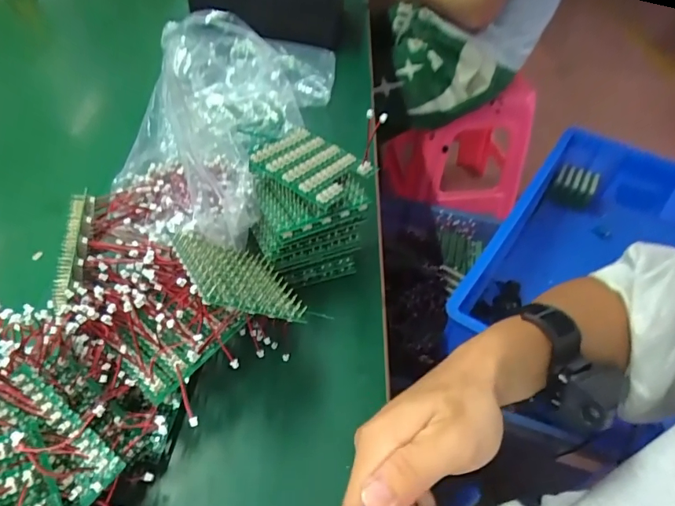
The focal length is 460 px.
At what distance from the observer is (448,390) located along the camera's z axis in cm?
25.4

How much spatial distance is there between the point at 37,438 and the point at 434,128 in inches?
49.53

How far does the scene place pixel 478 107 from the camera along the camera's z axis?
128.7 cm

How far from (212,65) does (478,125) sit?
958 millimetres

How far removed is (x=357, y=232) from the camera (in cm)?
41.2

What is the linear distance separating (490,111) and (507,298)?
26.08 inches

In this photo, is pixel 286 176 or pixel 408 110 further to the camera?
pixel 408 110

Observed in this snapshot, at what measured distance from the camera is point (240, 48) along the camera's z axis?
2.231 ft

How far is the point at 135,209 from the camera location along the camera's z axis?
14.55 inches

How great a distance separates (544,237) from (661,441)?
0.836 m

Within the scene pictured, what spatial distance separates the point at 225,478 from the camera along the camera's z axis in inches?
12.42

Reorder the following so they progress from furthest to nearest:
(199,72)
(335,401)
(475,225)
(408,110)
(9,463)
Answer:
(408,110) > (475,225) > (199,72) > (335,401) > (9,463)

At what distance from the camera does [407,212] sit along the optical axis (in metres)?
1.103

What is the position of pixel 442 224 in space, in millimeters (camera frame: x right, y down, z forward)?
(252, -69, 1108)

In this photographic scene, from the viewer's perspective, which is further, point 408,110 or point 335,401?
point 408,110

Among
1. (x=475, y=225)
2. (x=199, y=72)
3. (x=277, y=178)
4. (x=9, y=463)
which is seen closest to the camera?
(x=9, y=463)

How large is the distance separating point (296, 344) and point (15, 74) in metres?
1.157

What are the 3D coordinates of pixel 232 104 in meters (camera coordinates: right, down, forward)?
(-0.138, -0.194, 0.604)

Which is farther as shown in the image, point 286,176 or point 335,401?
point 286,176

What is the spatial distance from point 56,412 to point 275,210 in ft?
0.668

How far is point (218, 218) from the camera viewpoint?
1.223ft

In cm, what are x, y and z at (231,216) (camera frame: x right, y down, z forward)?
(-8.4, -2.9, 36.7)

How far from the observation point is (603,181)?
3.646 feet
